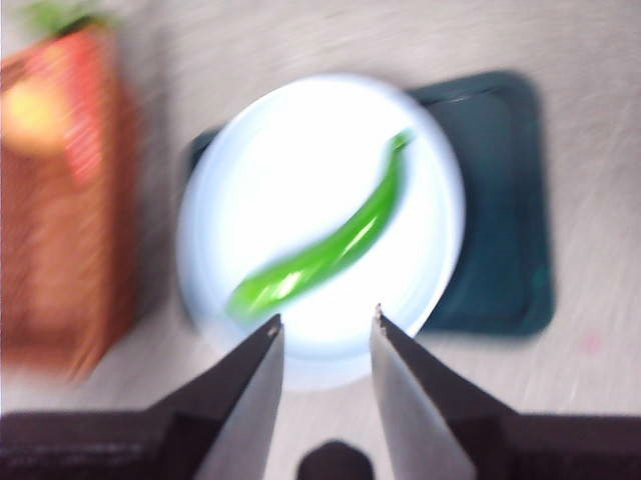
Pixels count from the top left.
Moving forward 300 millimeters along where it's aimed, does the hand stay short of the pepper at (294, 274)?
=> nope
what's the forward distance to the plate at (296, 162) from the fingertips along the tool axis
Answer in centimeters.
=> 20.5 centimeters
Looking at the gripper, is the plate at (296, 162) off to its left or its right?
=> left
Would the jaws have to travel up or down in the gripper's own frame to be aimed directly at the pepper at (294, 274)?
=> down
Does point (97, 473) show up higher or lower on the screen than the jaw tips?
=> lower
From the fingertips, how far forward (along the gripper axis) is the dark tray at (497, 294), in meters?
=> 0.114 meters
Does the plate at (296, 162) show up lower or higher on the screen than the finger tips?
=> higher
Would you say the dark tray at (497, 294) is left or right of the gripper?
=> right
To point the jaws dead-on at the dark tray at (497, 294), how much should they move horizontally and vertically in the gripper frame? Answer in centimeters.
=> right: 9.7 centimeters; down: 5.1 centimeters
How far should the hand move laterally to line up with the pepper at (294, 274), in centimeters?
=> left: 2.1 centimeters
